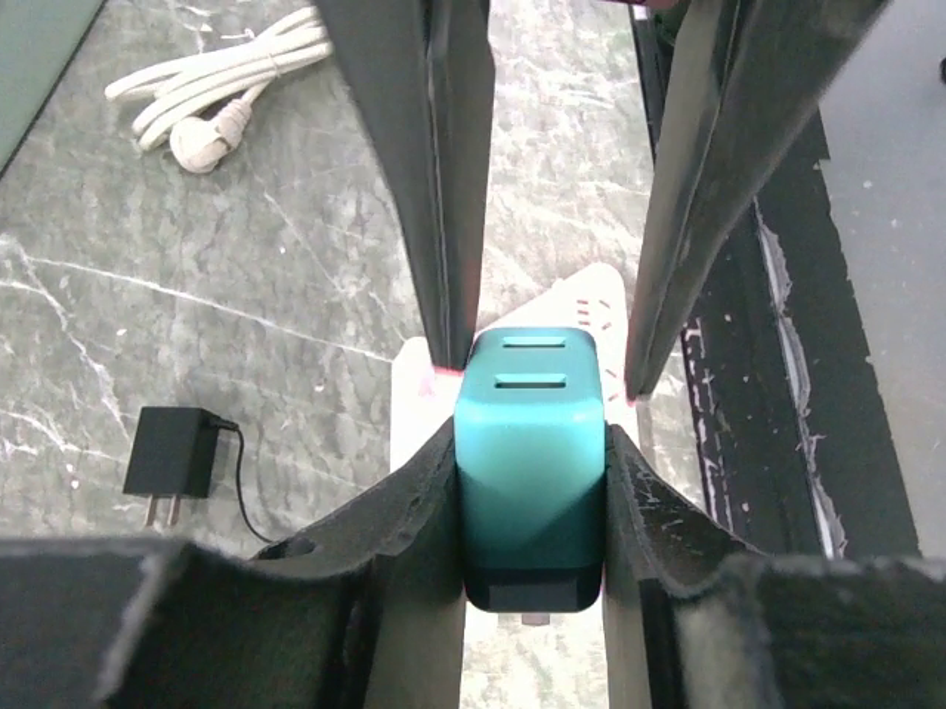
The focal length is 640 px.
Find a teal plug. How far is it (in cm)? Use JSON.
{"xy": [529, 414], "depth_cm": 10.4}
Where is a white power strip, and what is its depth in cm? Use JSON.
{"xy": [189, 81], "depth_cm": 41.0}
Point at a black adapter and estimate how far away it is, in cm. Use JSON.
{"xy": [176, 429], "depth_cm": 34.9}
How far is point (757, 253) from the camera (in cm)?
42.4
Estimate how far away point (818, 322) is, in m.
0.406
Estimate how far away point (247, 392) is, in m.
0.384
